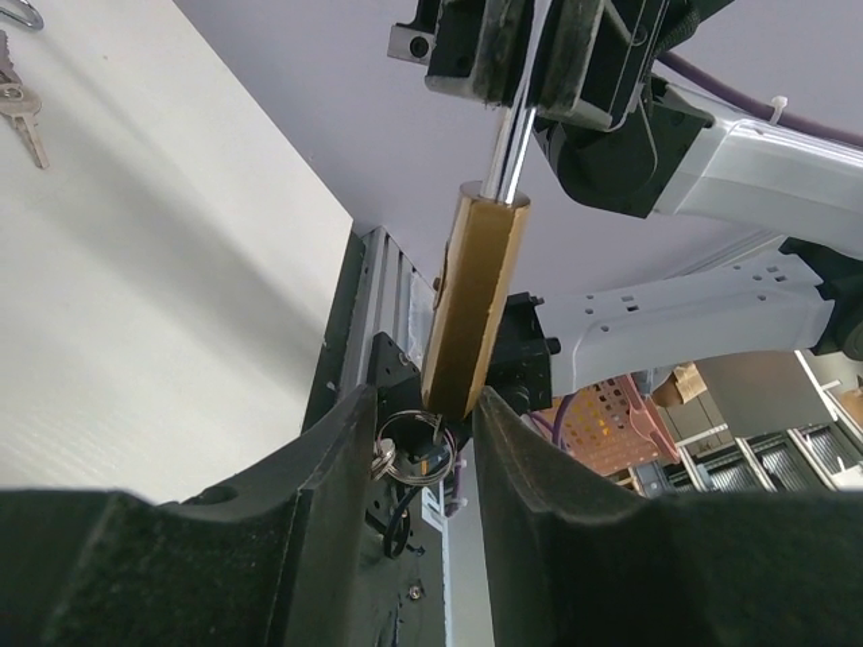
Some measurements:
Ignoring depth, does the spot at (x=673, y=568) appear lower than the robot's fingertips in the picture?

Yes.

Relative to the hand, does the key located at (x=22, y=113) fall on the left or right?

I'm going with left.

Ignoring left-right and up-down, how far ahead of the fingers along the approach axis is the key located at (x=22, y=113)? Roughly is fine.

Roughly 7 inches ahead of the tips.

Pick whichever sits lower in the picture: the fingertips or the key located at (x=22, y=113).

In the picture, the fingertips appear lower than the key located at (x=22, y=113).

